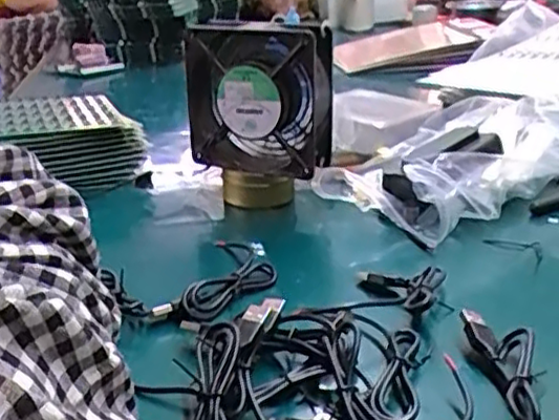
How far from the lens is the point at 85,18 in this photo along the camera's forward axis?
161.1 cm

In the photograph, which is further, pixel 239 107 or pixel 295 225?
pixel 295 225

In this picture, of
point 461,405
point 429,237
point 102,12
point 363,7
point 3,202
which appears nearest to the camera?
point 3,202

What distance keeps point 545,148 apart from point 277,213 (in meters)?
0.28

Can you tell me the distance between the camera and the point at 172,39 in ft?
4.41

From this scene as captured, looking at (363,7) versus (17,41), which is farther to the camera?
(17,41)

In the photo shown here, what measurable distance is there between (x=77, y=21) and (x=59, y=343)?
59.06 inches

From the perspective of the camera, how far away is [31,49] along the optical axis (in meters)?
2.58

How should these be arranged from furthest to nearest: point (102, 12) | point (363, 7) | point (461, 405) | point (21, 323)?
point (363, 7)
point (102, 12)
point (461, 405)
point (21, 323)

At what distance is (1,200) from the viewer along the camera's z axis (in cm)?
29.3

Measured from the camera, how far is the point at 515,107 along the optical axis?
0.69 meters

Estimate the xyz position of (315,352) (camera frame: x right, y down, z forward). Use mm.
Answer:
(19, 75, 374)

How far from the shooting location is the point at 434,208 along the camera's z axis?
545 millimetres

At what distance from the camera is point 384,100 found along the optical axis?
802 millimetres

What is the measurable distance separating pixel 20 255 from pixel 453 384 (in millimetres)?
216

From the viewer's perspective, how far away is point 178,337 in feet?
1.42

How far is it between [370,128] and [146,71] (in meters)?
0.70

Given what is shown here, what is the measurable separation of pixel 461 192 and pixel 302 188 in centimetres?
16.3

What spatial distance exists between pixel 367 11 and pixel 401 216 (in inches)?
46.24

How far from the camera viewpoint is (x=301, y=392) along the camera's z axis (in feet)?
1.18

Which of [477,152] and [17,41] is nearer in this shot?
[477,152]

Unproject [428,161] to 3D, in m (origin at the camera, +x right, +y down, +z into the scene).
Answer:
(0.113, -0.037, 0.544)

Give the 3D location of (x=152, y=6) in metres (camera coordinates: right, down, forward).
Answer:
(-0.241, -0.386, 1.339)
